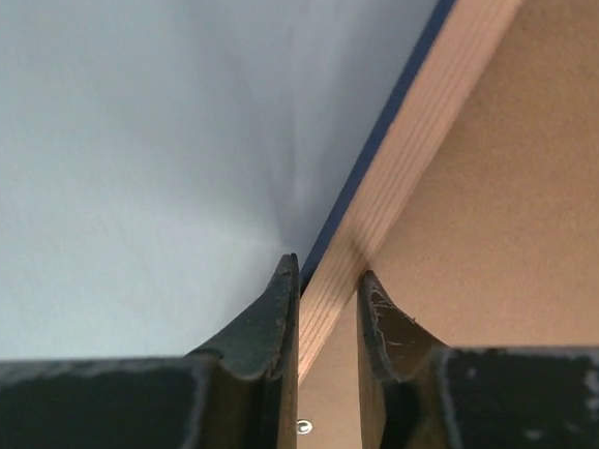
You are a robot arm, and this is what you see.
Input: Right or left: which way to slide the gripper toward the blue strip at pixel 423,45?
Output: right
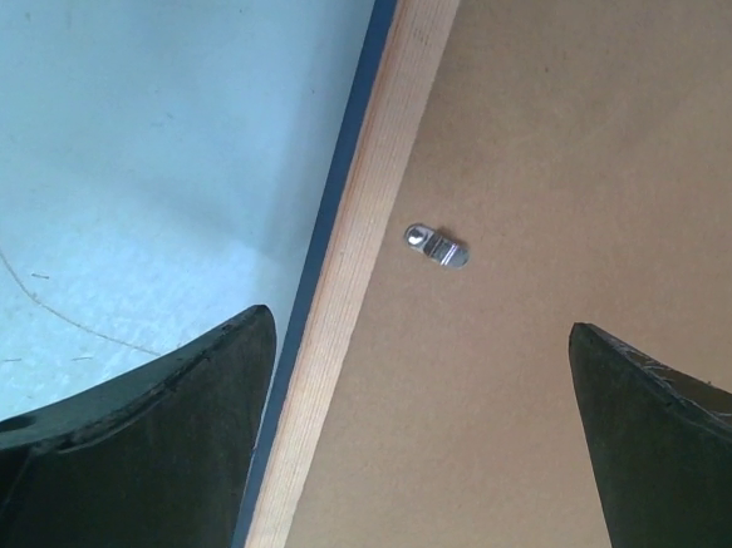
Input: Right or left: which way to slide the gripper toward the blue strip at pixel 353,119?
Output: left
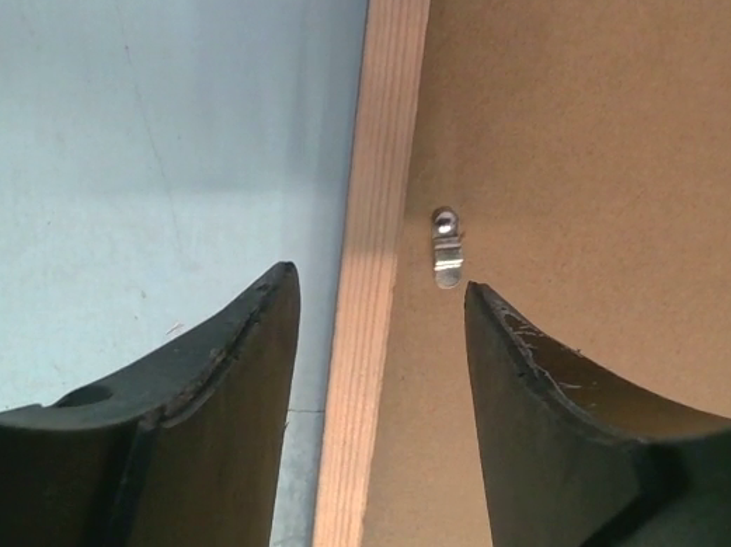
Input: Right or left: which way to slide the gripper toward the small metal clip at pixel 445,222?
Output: right
